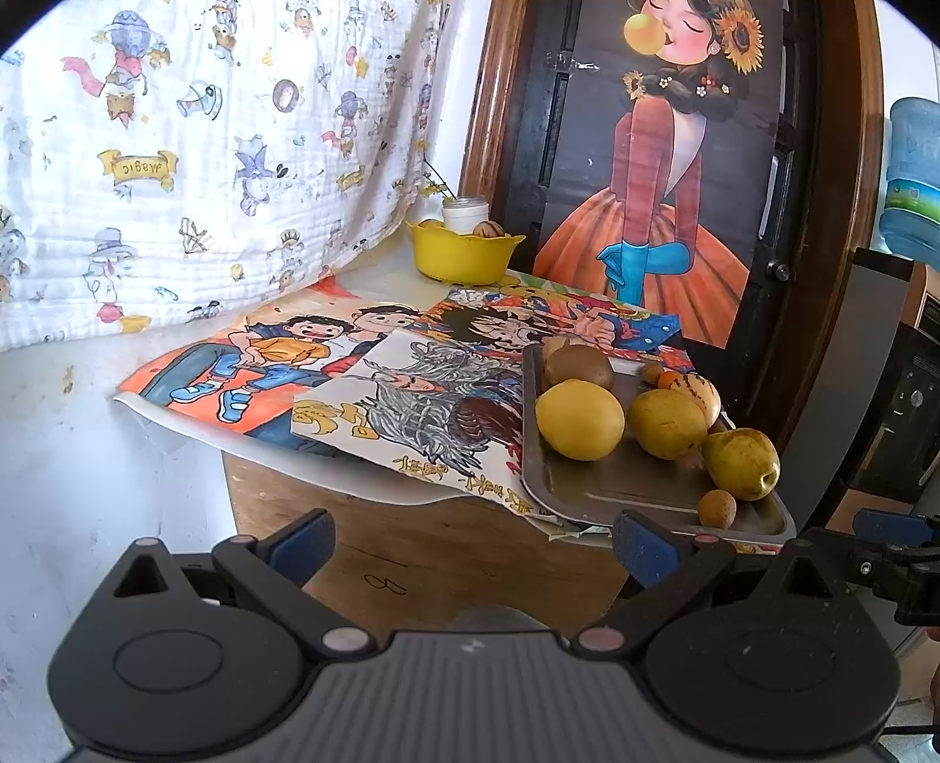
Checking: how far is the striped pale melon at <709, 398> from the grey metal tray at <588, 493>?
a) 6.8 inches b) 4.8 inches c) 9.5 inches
a) 6.8 inches

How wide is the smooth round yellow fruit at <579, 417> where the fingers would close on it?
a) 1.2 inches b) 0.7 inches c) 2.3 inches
c) 2.3 inches

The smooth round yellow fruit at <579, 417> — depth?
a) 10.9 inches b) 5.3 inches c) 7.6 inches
a) 10.9 inches

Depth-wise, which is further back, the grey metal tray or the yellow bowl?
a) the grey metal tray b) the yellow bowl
b) the yellow bowl

